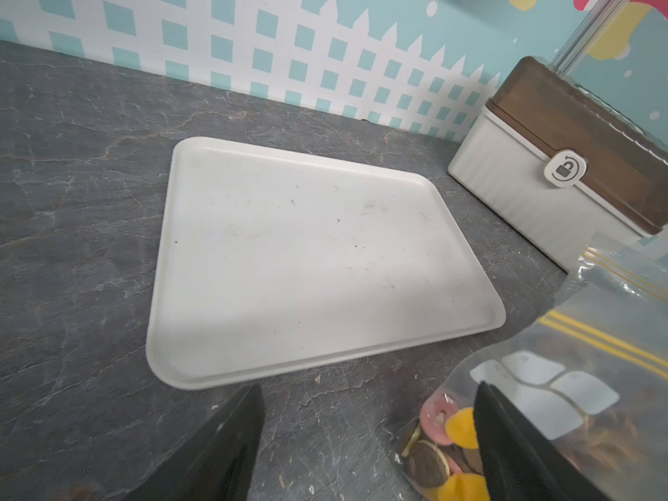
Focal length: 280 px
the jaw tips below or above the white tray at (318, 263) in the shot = Below.
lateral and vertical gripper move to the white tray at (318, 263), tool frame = 5.1cm to the left and 6.8cm down.
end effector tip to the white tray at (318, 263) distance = 21.8cm.
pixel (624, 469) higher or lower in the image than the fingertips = Lower.
